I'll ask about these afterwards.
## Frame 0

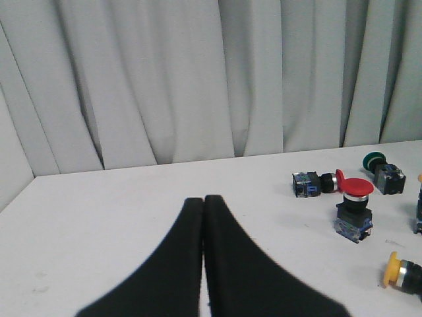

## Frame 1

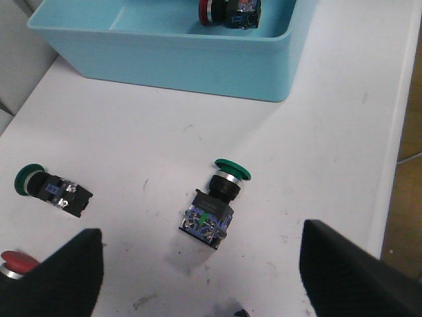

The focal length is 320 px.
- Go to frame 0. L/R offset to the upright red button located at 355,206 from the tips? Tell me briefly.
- Probably 6.9 in right.
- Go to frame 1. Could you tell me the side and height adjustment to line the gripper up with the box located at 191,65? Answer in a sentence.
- Move the gripper 0.6 in left and 1.3 in up.
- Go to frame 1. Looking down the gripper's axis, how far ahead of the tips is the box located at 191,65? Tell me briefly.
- Approx. 9.5 in.
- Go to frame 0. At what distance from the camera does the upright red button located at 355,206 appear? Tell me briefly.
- Close to 15.4 in.
